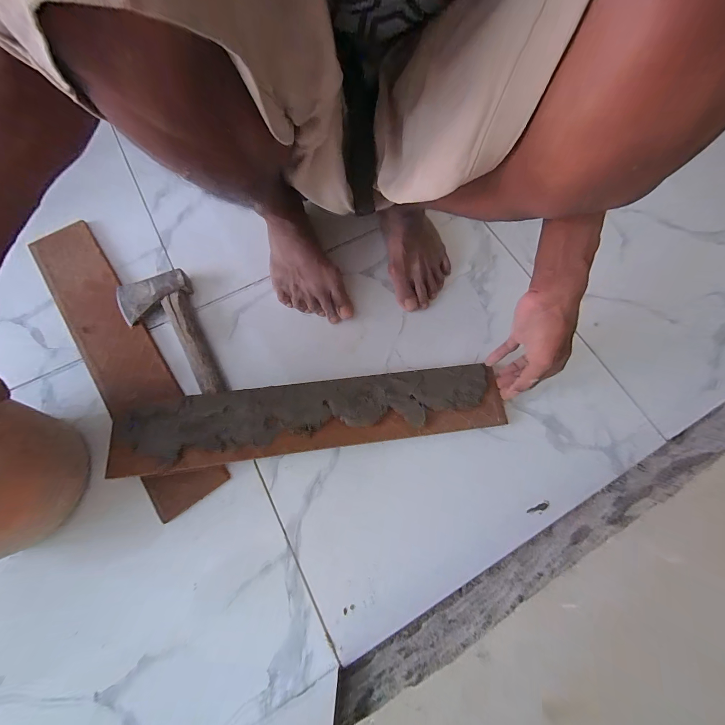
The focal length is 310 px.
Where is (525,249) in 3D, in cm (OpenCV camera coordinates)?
(27.0, -18.7, 50.8)

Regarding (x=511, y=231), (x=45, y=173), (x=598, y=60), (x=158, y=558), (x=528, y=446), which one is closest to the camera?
(x=598, y=60)

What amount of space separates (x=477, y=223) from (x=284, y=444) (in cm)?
47.2

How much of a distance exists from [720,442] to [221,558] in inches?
23.15

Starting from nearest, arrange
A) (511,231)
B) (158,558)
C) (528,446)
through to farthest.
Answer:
(158,558)
(528,446)
(511,231)

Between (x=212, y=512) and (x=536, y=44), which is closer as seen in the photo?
(x=536, y=44)

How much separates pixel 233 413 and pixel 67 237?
41.3 centimetres

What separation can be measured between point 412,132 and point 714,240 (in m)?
0.650

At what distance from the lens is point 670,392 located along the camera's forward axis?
43.6 centimetres

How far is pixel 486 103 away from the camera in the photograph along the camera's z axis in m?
0.161

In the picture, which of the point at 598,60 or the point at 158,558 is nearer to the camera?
the point at 598,60

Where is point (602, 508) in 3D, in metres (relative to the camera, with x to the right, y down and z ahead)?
(0.293, 0.178, 0.373)

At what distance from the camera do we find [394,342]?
46.0 cm

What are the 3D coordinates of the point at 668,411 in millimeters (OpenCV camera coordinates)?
(429, 68, 430)

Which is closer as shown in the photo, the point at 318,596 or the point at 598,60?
the point at 598,60

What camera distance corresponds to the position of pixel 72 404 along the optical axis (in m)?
0.416

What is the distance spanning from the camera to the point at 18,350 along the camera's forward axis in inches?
17.02

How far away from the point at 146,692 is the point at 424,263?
61.5 cm

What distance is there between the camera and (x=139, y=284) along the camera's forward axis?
46.3 centimetres

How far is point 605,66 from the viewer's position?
0.125m

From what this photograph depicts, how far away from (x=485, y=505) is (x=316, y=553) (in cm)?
22.0

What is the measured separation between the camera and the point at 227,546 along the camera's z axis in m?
0.368

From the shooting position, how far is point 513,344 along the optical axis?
405mm
